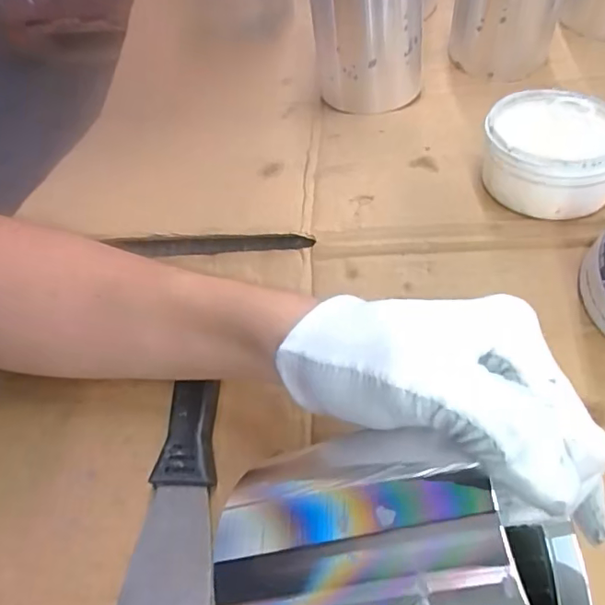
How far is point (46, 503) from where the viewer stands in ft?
0.953

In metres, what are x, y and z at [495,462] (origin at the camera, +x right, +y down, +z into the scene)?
(0.052, 0.042, 0.138)

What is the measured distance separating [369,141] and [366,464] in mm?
276

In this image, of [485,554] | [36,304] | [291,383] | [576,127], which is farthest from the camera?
[576,127]

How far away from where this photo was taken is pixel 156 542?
26.7 cm

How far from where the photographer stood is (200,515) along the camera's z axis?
0.266 m

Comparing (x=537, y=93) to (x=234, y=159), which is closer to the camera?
(x=537, y=93)

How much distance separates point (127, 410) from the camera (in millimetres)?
301

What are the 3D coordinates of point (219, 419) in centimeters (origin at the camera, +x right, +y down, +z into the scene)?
(-4.3, 6.2, 29.1)

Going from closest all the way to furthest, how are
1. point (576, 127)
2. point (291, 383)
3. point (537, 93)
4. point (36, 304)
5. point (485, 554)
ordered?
point (485, 554), point (291, 383), point (36, 304), point (576, 127), point (537, 93)

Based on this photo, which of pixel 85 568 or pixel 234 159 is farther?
pixel 234 159

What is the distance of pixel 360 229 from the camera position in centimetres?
32.4

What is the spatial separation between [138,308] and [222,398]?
0.253 ft

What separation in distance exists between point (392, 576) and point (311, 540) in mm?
34

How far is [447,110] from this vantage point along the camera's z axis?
16.85 inches

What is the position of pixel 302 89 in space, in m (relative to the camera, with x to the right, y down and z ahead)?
(0.002, -0.195, 0.468)

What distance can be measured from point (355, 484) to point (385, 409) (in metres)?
0.040

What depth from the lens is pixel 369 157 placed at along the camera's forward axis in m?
0.374

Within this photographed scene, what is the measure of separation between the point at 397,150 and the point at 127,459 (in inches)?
10.57

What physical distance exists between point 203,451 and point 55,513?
0.085m

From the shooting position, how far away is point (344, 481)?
194 millimetres

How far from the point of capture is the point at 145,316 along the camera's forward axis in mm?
246

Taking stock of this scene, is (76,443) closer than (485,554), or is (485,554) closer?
(485,554)
